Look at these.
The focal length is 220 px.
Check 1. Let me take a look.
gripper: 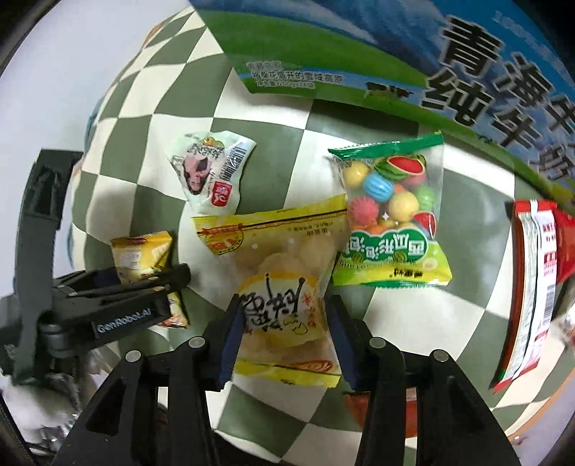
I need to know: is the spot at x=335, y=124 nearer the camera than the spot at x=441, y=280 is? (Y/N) N
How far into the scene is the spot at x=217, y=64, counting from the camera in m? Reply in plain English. The depth of the spot at x=217, y=64 is 0.155 m.
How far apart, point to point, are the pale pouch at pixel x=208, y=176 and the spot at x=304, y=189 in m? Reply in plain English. Measured point to point, the pale pouch at pixel x=208, y=176 and the spot at x=304, y=189 are 0.073 m apart.
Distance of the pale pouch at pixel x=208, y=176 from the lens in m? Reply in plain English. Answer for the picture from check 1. Looking through the camera, the pale pouch at pixel x=208, y=176 is about 0.154 m away.
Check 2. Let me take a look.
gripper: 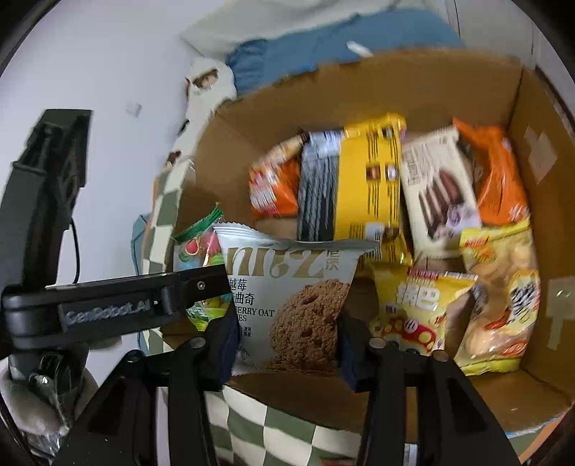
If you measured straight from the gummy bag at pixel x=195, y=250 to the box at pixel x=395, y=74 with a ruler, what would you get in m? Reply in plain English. The gummy bag at pixel x=195, y=250 and the box at pixel x=395, y=74 are 0.211 m apart.
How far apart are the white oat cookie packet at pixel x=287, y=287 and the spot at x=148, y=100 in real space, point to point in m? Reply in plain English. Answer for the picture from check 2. Going straight from the white oat cookie packet at pixel x=287, y=287 to the spot at x=148, y=100 covers 1.324 m.
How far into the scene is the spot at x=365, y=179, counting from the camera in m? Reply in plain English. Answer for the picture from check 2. The spot at x=365, y=179 appears at a camera distance of 0.175 m.
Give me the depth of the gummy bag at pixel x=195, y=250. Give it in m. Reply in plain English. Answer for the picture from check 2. The gummy bag at pixel x=195, y=250 sits 0.140 m from the camera.
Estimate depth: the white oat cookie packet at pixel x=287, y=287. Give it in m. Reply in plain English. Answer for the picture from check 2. The camera's distance to the white oat cookie packet at pixel x=287, y=287 comes out to 0.099 m.
